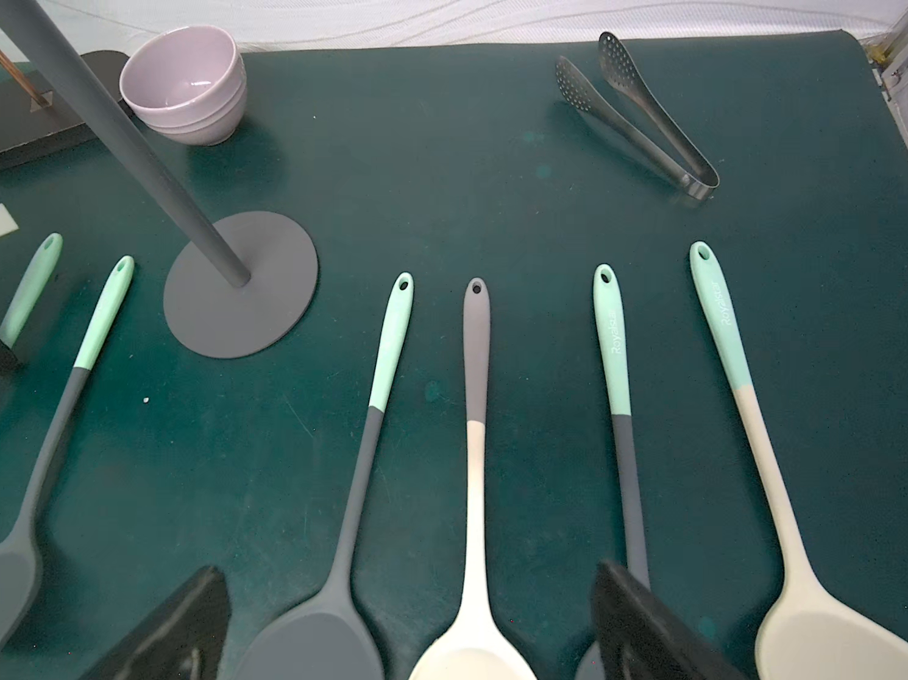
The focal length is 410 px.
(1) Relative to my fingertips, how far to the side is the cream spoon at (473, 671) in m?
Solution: 0.038 m right
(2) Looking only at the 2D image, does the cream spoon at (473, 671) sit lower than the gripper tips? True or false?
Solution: true
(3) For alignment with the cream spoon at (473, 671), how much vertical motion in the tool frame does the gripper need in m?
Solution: 0.160 m down
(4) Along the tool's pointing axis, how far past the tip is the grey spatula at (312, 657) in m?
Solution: 0.075 m
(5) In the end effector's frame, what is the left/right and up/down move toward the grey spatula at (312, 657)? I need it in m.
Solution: 0.053 m left, then 0.160 m down
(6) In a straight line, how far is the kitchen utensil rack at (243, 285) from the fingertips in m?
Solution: 0.315 m
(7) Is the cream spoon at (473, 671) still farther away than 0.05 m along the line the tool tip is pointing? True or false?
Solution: true
